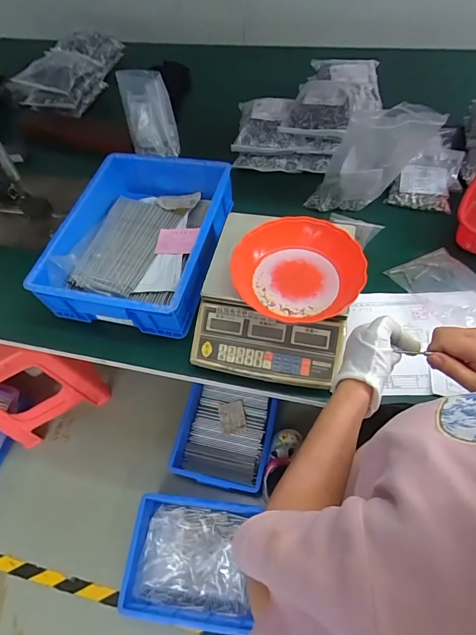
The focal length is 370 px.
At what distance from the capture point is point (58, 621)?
41.91 inches

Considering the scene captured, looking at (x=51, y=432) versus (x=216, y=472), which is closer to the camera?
(x=216, y=472)

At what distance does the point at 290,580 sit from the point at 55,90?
1260 millimetres

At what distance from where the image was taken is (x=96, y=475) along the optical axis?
4.170ft

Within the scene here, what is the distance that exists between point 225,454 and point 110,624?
1.826 ft

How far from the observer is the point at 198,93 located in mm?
1182

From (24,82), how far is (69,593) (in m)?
1.485

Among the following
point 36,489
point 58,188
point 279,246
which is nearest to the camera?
point 279,246

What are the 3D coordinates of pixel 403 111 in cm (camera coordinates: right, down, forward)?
(28.3, -35.2, 63.4)

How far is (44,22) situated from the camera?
3.923ft

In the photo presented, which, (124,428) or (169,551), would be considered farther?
(124,428)

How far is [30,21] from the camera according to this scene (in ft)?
3.937

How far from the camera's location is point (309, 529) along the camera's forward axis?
8.43 inches

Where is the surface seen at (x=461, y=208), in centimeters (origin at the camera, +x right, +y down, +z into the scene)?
(46.4, -22.7, 77.1)

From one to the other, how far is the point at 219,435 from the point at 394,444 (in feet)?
3.496

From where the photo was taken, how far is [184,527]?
1.121 m

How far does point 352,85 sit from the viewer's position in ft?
2.747

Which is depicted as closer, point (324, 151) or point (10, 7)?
point (324, 151)

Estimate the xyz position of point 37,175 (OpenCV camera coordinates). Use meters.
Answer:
(-0.527, -0.374, 0.974)

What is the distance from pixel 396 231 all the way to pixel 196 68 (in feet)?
2.799

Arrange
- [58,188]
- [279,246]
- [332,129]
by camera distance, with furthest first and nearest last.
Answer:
[58,188]
[332,129]
[279,246]

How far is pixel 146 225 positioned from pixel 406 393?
1.995 ft

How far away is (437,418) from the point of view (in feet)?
0.835
